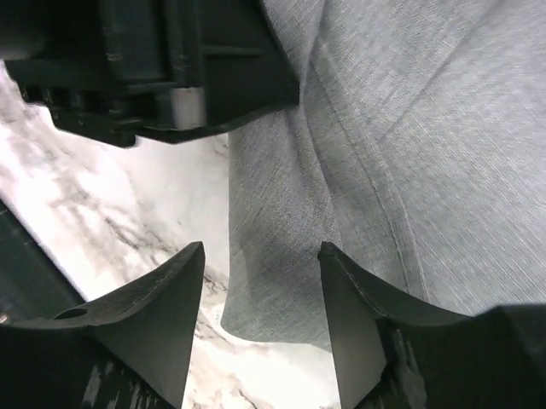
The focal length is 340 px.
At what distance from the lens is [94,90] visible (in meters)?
0.080

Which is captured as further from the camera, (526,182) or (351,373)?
(526,182)

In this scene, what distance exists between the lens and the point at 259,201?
164 mm

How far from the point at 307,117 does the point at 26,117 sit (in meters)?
0.197

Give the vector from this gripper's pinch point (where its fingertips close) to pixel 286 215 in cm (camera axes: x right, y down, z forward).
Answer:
(1.1, -1.5, 1.4)

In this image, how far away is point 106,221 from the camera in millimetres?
230

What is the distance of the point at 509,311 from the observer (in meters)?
0.033

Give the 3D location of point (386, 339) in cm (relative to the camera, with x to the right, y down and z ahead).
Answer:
(1.9, 2.3, 5.6)

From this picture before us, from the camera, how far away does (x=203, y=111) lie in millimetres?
92

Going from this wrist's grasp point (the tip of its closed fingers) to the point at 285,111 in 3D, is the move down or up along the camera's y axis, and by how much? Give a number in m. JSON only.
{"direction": "up", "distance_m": 0.066}

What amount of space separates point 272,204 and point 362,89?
2.77 inches

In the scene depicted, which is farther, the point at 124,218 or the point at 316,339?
the point at 124,218

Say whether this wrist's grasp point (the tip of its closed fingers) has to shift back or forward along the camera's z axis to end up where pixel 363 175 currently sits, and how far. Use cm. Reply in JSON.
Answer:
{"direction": "forward", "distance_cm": 2.2}

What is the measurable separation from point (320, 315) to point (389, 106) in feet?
0.366

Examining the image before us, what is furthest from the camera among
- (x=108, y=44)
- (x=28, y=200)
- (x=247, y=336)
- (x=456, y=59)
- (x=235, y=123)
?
(x=28, y=200)

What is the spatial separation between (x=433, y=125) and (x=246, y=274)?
118 mm

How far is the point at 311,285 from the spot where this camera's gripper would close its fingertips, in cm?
3.9

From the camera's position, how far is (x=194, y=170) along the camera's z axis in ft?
0.656

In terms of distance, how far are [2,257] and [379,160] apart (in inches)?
11.80

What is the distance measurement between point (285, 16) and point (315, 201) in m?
0.085

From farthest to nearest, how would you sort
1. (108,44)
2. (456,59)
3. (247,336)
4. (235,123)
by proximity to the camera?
1. (247,336)
2. (456,59)
3. (235,123)
4. (108,44)

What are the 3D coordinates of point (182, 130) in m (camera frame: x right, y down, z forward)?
(-0.025, -0.021, 0.091)

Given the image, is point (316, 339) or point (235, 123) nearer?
point (235, 123)

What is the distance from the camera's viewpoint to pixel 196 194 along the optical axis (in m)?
0.204

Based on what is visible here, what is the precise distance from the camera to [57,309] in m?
0.266

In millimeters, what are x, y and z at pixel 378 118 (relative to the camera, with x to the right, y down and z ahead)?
(50, -43, 163)

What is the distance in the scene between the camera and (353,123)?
0.166 metres
